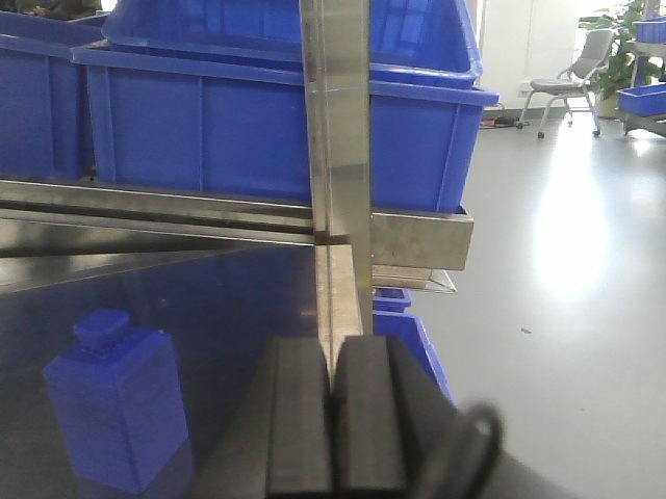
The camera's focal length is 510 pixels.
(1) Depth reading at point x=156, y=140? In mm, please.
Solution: Maybe 589mm.
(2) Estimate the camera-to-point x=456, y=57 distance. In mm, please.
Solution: Somewhere near 653mm.
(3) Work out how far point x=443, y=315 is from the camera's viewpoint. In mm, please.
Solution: 1713mm or so.
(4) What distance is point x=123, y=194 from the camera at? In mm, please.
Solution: Close to 583mm.
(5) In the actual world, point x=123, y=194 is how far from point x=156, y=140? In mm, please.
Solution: Estimated: 71mm.
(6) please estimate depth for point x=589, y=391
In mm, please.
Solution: It's 1348mm away.
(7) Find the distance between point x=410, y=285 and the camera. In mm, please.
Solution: Around 653mm.
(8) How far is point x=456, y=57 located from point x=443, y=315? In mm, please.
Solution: Approximately 1189mm.
